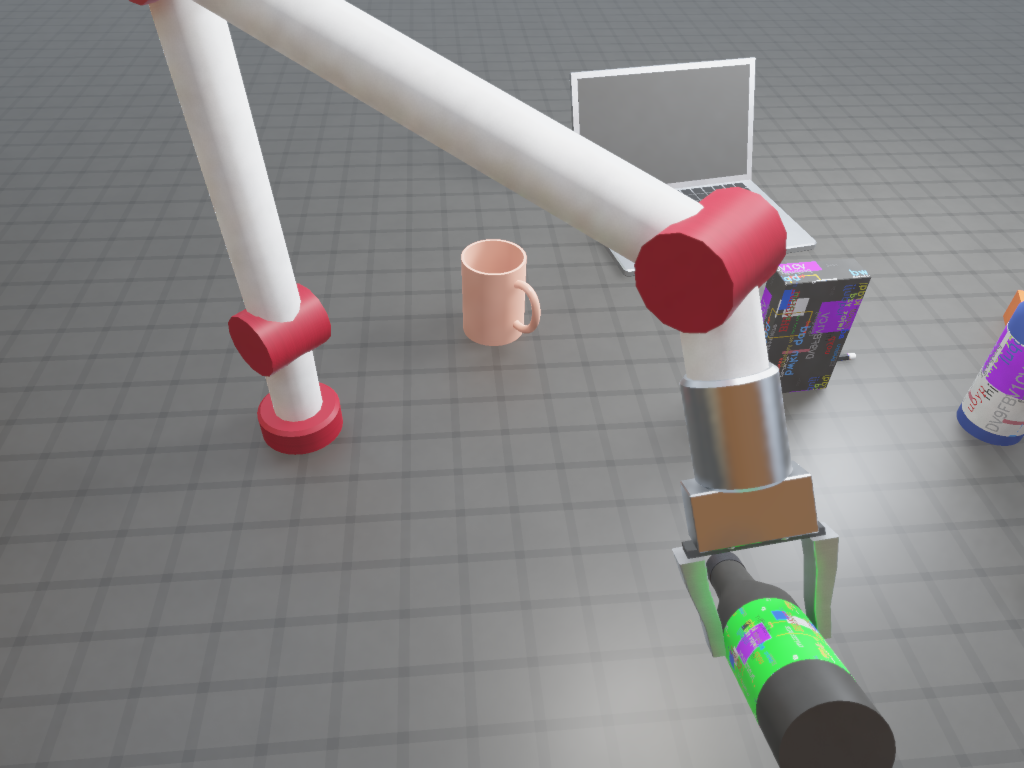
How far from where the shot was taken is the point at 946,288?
1056 mm

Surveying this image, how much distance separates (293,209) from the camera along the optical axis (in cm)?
117.6

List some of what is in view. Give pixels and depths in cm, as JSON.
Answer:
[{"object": "box", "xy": [810, 318], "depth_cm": 81.4}, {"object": "bottle", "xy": [794, 678], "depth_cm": 41.4}]

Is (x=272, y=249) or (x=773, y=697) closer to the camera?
(x=773, y=697)

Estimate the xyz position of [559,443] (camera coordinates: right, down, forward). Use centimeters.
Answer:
(5.1, 6.4, 82.1)

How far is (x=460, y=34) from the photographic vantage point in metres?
1.792

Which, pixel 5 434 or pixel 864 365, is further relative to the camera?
pixel 864 365

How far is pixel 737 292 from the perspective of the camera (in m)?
0.427

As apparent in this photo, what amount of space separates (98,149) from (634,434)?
1.078 m

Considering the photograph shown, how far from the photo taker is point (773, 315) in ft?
2.656

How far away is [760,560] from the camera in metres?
0.715

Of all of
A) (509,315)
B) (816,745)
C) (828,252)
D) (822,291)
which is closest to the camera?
(816,745)

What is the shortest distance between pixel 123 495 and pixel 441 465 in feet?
1.038

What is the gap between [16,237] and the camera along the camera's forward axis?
3.609ft

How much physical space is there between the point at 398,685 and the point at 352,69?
46.6cm

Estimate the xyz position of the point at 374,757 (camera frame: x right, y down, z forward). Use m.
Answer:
(-0.104, 0.283, 0.576)

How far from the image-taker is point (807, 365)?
2.832 ft

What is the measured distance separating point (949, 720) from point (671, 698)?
221 millimetres
